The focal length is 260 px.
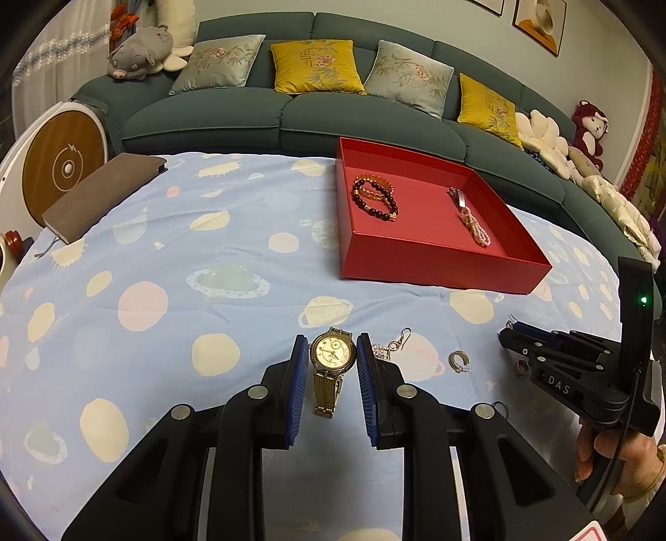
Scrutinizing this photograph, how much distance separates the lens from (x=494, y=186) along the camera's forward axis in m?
0.878

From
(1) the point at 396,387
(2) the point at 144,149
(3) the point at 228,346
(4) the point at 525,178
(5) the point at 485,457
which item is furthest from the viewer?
(4) the point at 525,178

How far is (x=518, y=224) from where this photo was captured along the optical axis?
0.272 m

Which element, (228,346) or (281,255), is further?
(281,255)

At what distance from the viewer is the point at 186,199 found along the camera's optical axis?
0.267 meters

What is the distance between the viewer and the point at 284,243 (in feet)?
0.794

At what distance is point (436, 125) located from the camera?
0.838 meters

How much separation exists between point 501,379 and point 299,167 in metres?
0.362

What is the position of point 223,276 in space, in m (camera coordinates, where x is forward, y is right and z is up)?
(0.203, -0.094, 0.002)

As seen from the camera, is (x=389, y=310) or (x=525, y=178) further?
(x=525, y=178)

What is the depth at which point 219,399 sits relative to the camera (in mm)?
139

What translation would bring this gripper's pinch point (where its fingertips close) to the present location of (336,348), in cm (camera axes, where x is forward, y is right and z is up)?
(-1.3, 0.1, 0.3)

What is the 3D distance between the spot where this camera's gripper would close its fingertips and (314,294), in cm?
8.2

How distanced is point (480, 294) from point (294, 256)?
19.2 cm

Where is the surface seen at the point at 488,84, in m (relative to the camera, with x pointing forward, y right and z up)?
(1.028, 0.946, 1.205)

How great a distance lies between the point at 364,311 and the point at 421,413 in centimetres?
14.0

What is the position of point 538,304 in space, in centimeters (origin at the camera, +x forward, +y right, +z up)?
(24.6, 25.4, -3.0)

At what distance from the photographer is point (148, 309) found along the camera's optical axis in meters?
0.168

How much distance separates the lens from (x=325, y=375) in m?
0.114

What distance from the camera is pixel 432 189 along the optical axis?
1.246ft

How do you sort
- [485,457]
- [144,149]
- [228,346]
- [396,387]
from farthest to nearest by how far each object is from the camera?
1. [144,149]
2. [228,346]
3. [396,387]
4. [485,457]

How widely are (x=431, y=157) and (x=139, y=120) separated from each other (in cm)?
108.1

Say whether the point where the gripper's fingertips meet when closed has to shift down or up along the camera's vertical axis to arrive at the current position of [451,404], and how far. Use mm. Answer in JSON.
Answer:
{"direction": "down", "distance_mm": 56}

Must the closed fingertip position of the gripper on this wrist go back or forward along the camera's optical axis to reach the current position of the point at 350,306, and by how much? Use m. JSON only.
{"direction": "forward", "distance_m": 0.074}

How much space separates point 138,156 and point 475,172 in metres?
0.579

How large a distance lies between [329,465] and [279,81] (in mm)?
1278

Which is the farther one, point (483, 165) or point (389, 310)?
point (483, 165)
